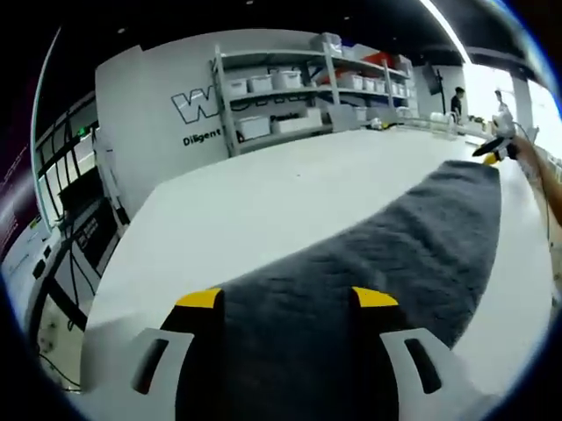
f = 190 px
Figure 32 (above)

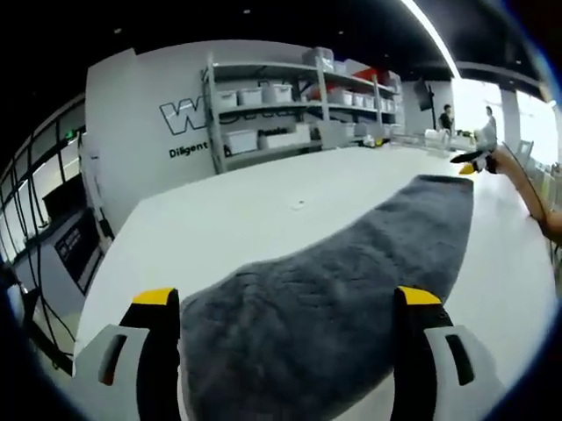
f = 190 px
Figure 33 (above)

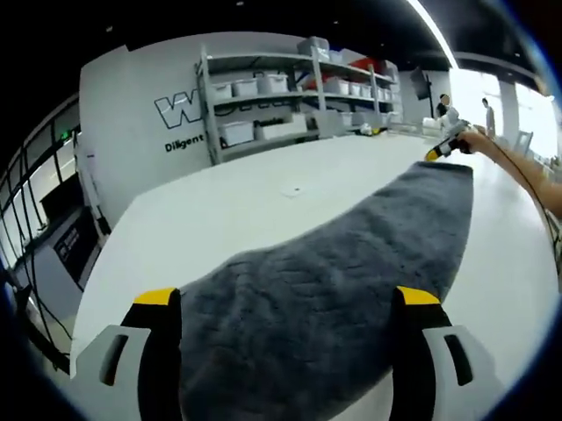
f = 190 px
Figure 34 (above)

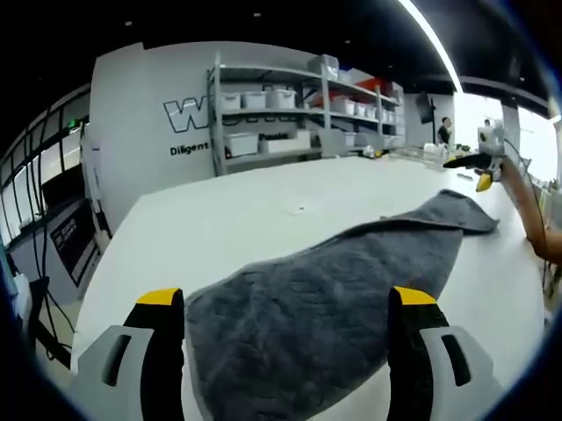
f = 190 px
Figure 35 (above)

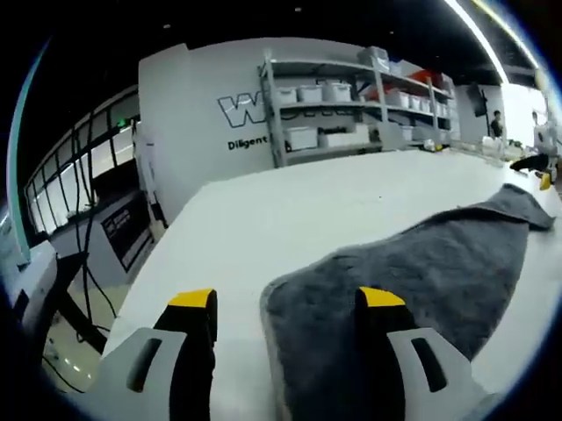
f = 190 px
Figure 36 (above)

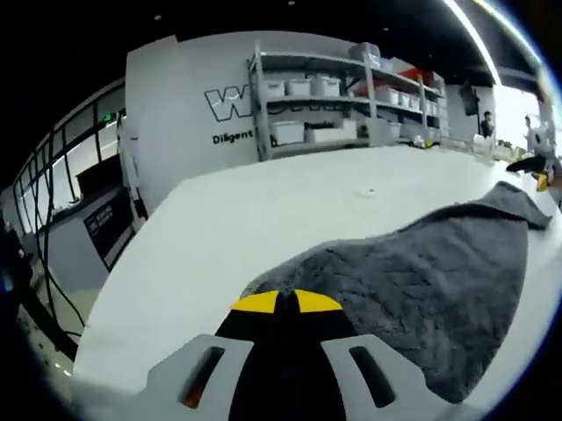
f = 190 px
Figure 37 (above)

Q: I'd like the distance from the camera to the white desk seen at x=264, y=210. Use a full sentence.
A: Measured from the camera, the white desk seen at x=264, y=210 is 322 millimeters away.
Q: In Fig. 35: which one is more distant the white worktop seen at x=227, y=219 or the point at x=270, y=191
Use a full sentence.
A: In terms of distance to the camera, between the white worktop seen at x=227, y=219 and the point at x=270, y=191 the larger belongs to the point at x=270, y=191.
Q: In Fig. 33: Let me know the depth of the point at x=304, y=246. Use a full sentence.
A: The point at x=304, y=246 has a depth from the camera of 260 millimeters.
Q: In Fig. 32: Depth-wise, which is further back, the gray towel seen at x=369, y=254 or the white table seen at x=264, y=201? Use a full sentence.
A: Of the gray towel seen at x=369, y=254 and the white table seen at x=264, y=201, the one farther from the camera is the white table.
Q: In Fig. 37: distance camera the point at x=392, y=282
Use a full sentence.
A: The camera sees the point at x=392, y=282 at a depth of 128 millimeters.
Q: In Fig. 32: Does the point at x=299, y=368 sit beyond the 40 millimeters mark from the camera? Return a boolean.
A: True
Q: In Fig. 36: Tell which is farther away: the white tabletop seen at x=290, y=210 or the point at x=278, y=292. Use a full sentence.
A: Given the white tabletop seen at x=290, y=210 and the point at x=278, y=292, the farther one from the lens is the white tabletop seen at x=290, y=210.
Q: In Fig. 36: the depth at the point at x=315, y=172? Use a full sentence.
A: As far as I can tell, the point at x=315, y=172 is 682 millimeters from the camera.
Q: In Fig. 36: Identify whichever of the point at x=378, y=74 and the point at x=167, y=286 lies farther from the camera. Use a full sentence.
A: Ranking the point at x=378, y=74 and the point at x=167, y=286 by depth, the farther comes out as the point at x=378, y=74.
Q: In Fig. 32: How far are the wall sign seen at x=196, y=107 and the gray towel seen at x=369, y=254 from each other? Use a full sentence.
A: distance from the wall sign seen at x=196, y=107 to the gray towel seen at x=369, y=254 is roughly 2664 millimeters
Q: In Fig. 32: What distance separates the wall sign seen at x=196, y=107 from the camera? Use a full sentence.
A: The distance from the camera to the wall sign seen at x=196, y=107 is 2032 millimeters.
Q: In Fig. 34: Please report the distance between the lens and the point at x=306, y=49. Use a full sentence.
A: The point at x=306, y=49 lies at roughly 2077 millimeters from the camera.
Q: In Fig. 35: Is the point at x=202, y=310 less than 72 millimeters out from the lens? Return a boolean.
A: False
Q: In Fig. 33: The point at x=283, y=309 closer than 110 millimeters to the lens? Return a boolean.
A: False
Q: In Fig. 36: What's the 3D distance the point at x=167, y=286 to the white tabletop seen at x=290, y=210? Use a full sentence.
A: The distance from the point at x=167, y=286 to the white tabletop seen at x=290, y=210 is 265 millimeters.
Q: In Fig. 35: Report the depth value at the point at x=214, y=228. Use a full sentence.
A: The estimated depth of the point at x=214, y=228 from the camera is 365 millimeters.
